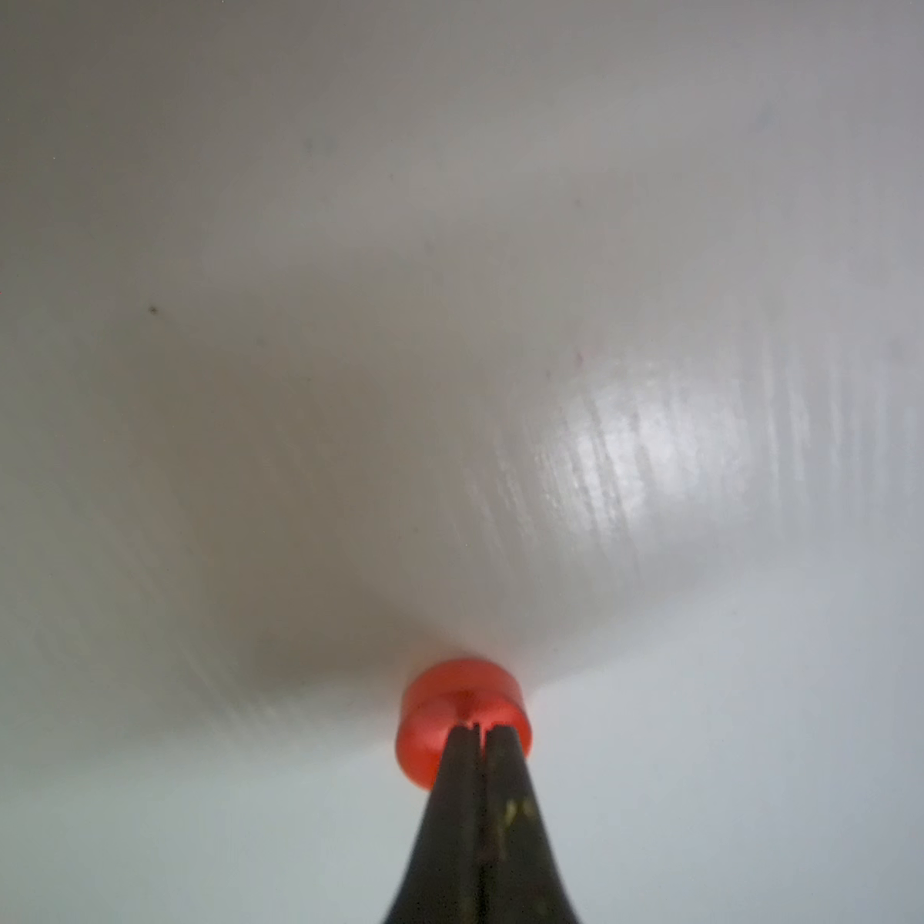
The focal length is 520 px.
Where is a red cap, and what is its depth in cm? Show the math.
Position in the image: (467, 691)
Edge pixels: (396, 739), (521, 695)
Span in pixels = sqrt((521 - 396)**2 + (739 - 695)**2) = 133 px
Actual span ~ 2.5 cm
Distance = focal length * actual span / span in pixels = 520 * 2.5 / 133 = 9.8 cm
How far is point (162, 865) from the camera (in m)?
0.115
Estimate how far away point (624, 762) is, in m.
0.116
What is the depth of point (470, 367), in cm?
8.0
